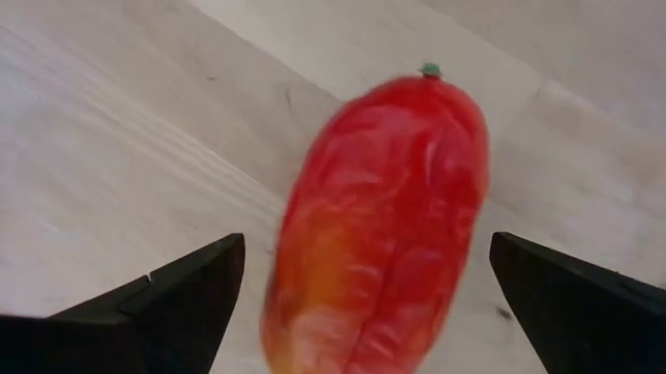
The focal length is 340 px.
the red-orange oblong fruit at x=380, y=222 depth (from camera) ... 0.08 m
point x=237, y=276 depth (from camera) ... 0.10 m
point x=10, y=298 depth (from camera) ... 0.19 m
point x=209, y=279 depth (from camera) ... 0.08 m
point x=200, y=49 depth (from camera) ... 0.15 m
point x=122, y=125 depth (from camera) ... 0.16 m
